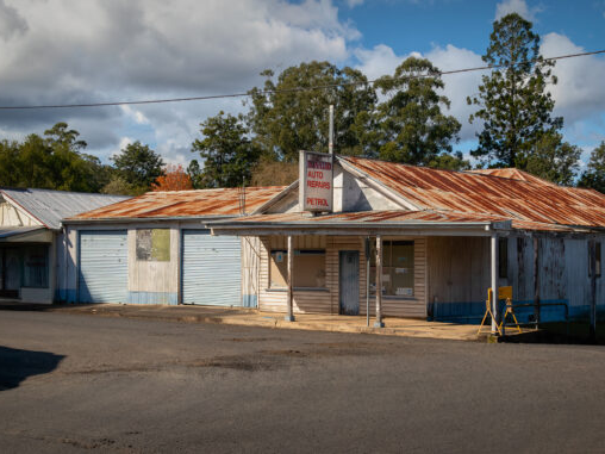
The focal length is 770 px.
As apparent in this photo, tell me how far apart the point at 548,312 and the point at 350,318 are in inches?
287

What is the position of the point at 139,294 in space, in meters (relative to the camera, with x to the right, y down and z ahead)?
(-6.10, 2.55, 29.15)

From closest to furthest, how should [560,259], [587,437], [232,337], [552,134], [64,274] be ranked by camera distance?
[587,437], [232,337], [560,259], [64,274], [552,134]

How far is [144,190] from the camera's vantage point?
77735mm

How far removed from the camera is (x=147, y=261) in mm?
29013

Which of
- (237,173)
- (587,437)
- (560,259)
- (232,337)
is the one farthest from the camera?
(237,173)

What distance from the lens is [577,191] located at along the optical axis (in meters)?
33.3

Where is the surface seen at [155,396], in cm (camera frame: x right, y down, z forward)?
(-193, 222, 1019)

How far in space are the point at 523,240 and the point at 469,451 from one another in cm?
1772

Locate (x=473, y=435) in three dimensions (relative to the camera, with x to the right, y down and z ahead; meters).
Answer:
(1.72, 2.09, 7.65)

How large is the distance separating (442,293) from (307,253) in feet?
15.3

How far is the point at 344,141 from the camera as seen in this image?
65.7 m

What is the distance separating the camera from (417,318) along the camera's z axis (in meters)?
21.5

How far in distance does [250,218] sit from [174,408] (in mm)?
14841

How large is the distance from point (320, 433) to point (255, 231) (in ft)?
48.6

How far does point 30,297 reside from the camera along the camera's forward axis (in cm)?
3169

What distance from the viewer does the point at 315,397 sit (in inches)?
390

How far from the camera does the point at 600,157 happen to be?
209 ft

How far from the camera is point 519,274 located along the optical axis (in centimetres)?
2351

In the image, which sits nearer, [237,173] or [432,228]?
[432,228]

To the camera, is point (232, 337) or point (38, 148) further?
point (38, 148)

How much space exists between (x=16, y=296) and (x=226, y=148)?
35229 millimetres
